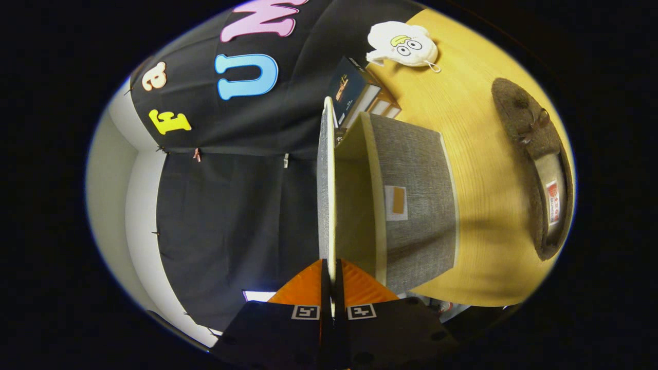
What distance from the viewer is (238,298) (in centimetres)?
78.5

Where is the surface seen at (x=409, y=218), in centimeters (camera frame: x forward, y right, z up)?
(17.8, 8.7, -3.6)

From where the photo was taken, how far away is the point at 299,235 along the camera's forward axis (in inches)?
41.72

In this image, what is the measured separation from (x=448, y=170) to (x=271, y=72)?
2.626ft

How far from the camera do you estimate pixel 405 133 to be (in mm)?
207

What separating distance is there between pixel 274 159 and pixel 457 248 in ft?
3.949

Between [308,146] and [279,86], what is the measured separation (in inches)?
22.58

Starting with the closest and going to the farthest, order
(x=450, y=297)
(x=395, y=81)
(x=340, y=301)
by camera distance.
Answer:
(x=340, y=301), (x=450, y=297), (x=395, y=81)

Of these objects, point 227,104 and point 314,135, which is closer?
point 227,104

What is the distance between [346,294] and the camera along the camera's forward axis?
8.3 centimetres

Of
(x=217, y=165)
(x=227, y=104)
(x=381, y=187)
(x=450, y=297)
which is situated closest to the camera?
(x=381, y=187)

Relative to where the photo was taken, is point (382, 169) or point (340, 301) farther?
point (382, 169)

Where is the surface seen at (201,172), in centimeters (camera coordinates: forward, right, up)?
(95.3, -97.5, 16.2)

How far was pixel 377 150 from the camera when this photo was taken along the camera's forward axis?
179mm

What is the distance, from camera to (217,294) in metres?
0.738

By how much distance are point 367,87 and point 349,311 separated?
15.25 inches

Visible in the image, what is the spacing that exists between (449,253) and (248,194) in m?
1.128

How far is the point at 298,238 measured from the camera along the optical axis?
41.41 inches

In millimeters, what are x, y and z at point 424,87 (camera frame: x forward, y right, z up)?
(271, 206, 272)

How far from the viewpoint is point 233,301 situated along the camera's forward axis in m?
0.765

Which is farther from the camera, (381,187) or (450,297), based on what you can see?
(450,297)

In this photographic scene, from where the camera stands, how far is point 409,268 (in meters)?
0.166

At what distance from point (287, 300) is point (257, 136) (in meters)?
1.137
